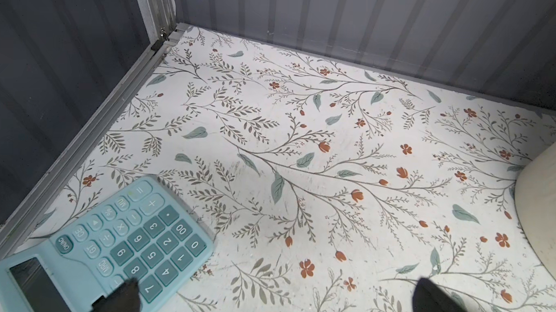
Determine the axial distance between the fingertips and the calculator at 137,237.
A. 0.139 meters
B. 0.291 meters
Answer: A
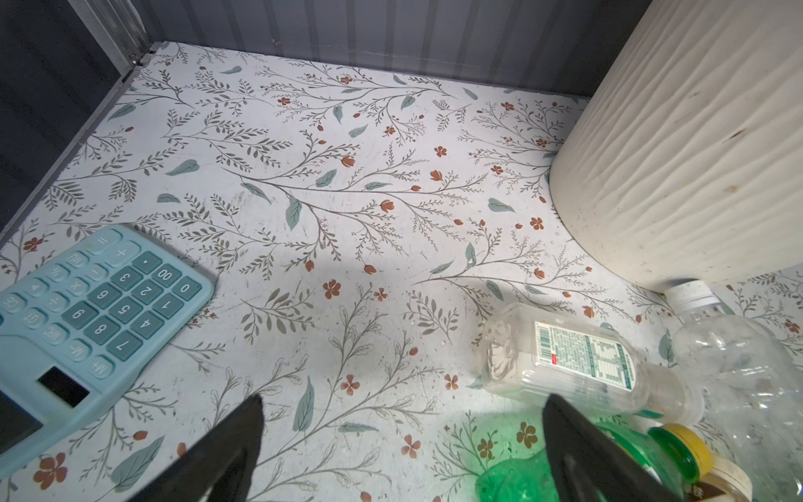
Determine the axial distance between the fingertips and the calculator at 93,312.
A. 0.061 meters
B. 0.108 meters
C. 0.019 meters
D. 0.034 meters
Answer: B
